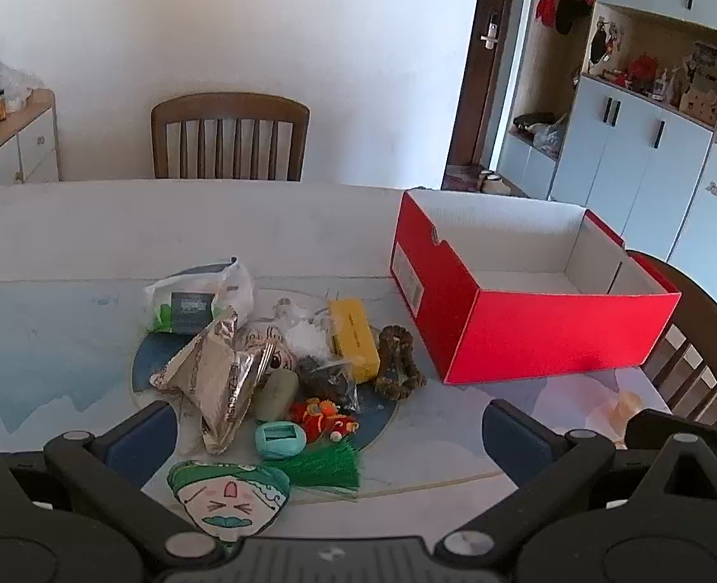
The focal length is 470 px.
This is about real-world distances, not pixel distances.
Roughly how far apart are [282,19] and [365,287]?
1.016 meters

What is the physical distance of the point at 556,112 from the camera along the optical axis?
2985 mm

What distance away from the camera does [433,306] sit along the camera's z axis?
463 mm

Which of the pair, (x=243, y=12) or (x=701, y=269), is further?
(x=701, y=269)

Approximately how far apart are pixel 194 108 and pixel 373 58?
553 mm

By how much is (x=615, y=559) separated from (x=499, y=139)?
3412 mm

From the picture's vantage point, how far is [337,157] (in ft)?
4.873

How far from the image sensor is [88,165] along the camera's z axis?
1.257 meters

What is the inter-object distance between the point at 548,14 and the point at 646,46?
2.486ft

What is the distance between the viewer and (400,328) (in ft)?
1.496

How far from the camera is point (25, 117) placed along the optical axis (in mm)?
946

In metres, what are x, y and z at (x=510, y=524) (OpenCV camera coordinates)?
(0.023, 0.035, 0.063)

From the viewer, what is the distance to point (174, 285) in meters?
0.413

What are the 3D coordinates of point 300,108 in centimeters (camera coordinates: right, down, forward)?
(-15.8, -51.3, 125.9)

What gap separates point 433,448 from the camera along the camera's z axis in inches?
14.73

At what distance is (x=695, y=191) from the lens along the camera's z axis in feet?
5.579

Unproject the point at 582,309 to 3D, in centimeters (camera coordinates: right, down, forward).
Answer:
(21.0, 1.6, 40.9)

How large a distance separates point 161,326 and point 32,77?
1190 mm

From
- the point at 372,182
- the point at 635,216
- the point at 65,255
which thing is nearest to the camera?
the point at 65,255

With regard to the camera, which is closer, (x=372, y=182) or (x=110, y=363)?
(x=110, y=363)

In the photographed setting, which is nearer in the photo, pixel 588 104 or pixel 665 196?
pixel 665 196

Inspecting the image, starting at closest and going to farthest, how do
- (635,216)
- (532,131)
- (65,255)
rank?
1. (65,255)
2. (635,216)
3. (532,131)

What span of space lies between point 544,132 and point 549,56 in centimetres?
63.4
